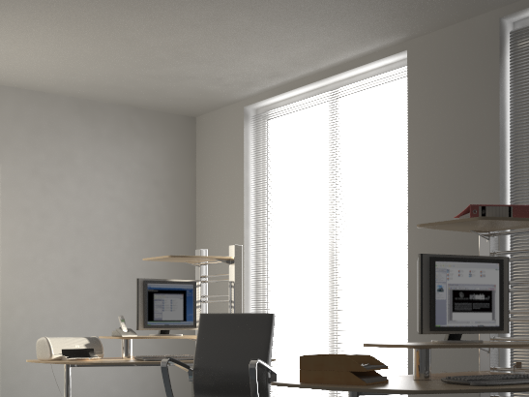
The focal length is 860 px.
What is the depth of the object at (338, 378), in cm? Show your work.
Edges: (299, 377), (387, 378)
Physical span: about 37.5 cm
Span in pixels = sqrt((387 - 299)^2 + (378 - 377)^2) = 88 px
Depth = focal length * physical span / span in pixels = 860 * 37.5 / 88 = 366.5 cm
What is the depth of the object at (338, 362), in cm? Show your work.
Edges: (299, 364), (386, 365)
Physical span: about 37.0 cm
Span in pixels = sqrt((386 - 299)^2 + (365 - 364)^2) = 87 px
Depth = focal length * physical span / span in pixels = 860 * 37.0 / 87 = 365.7 cm
